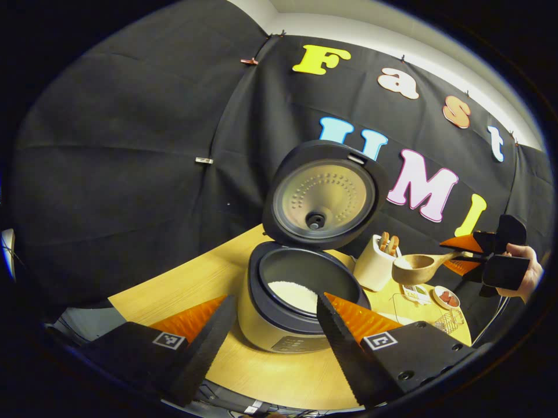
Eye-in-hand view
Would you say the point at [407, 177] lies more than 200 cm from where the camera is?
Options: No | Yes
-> No
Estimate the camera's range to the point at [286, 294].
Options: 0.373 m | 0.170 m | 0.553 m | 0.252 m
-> 0.373 m
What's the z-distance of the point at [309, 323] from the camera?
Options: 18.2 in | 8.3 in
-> 8.3 in
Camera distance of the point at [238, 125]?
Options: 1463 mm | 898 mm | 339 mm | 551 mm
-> 898 mm
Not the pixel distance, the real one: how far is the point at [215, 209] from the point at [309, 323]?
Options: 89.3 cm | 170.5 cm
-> 89.3 cm
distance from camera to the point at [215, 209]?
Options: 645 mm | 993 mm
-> 993 mm
